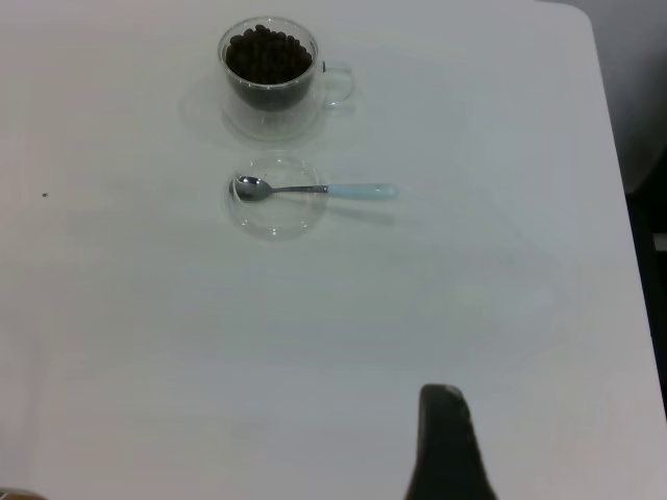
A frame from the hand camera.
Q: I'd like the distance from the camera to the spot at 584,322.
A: 0.512 m or so.
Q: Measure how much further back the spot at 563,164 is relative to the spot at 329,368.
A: Depth difference is 0.109 m.
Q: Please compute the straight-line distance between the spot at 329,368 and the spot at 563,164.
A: The distance is about 0.297 m.
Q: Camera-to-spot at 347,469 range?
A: The depth is 0.447 m.
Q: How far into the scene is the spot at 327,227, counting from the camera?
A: The depth is 0.545 m.
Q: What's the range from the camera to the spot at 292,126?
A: 0.599 m from the camera.
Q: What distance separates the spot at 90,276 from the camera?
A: 0.510 m, roughly.
